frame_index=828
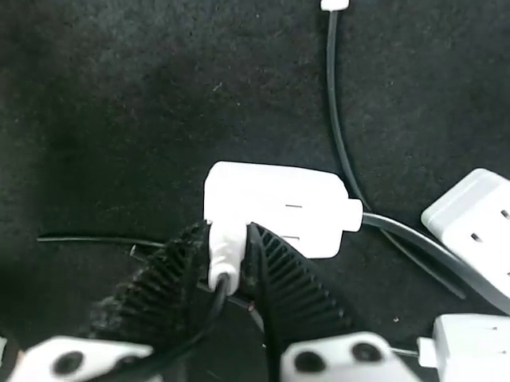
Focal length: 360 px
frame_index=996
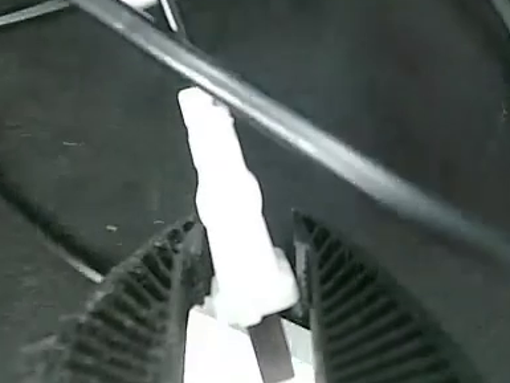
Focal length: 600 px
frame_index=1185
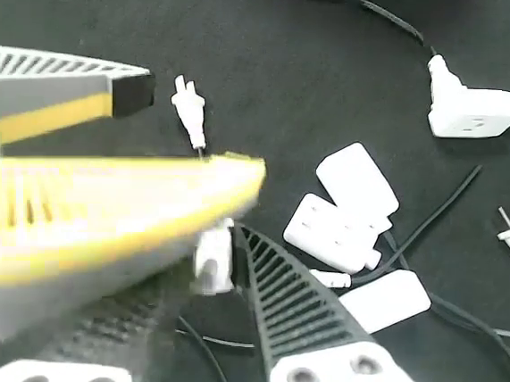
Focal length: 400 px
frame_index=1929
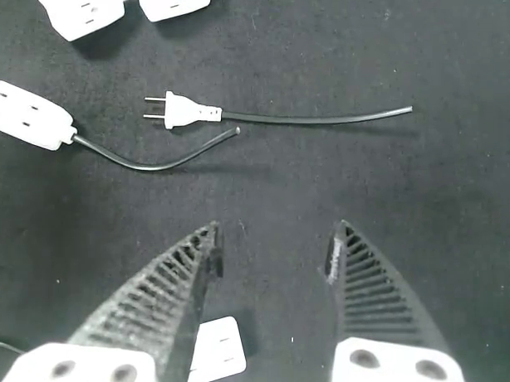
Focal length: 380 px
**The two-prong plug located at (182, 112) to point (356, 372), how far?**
21.3cm

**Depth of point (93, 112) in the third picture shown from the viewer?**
13.1cm

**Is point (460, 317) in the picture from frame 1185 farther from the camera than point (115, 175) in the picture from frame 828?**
yes

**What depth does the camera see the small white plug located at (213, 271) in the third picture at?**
12.2cm

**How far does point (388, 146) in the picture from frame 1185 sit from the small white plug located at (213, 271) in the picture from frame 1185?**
19.9cm

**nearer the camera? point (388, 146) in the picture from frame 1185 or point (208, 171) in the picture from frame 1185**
point (208, 171) in the picture from frame 1185

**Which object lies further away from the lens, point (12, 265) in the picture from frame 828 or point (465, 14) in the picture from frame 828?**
point (12, 265) in the picture from frame 828

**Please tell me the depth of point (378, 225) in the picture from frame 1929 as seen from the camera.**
25.4cm

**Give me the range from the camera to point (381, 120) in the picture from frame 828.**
12.5cm

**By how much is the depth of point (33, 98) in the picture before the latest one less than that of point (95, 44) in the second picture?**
4.3cm

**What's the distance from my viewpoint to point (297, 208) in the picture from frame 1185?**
26.4cm

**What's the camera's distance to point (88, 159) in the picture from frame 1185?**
27.6cm

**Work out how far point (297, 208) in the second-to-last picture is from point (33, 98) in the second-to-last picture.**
17.8cm

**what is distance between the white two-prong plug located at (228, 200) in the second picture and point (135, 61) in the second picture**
5.8cm

